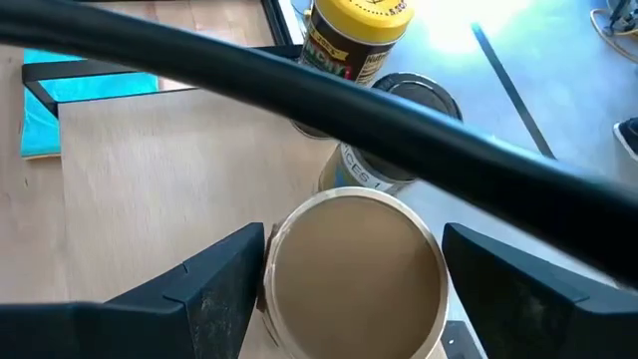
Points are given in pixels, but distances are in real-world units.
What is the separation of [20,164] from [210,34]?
0.841 ft

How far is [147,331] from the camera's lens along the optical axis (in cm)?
4.8

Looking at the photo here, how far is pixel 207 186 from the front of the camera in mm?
206

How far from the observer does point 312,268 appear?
0.09 meters

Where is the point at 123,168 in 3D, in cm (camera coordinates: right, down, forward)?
(-12.4, -0.8, 19.8)

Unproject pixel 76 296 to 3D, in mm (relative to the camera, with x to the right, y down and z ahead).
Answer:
(-131, 61, 169)

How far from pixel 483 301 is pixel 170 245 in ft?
0.55

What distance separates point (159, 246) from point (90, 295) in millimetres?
41

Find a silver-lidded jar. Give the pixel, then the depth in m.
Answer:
(423, 93), 0.139 m

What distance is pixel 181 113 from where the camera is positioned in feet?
0.72

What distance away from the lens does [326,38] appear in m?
0.16

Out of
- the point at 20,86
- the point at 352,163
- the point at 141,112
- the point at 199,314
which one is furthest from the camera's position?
the point at 20,86

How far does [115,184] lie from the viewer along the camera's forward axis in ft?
0.63

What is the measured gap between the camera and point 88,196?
18.7 cm

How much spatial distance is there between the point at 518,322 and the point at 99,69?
430 mm

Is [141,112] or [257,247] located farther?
[141,112]

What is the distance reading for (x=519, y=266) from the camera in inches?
2.83

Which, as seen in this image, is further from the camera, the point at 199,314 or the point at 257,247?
the point at 257,247
